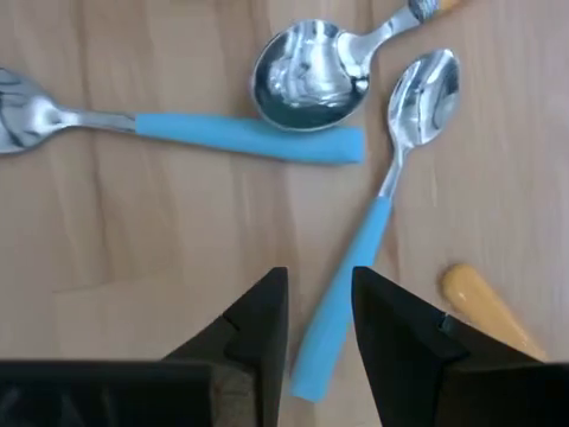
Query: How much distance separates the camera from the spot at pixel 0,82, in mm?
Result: Roughly 124 millimetres
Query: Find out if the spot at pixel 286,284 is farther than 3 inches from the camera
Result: Yes
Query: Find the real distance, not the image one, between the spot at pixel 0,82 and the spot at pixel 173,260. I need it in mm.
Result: Roughly 82 millimetres
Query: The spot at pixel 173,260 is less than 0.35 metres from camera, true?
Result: Yes
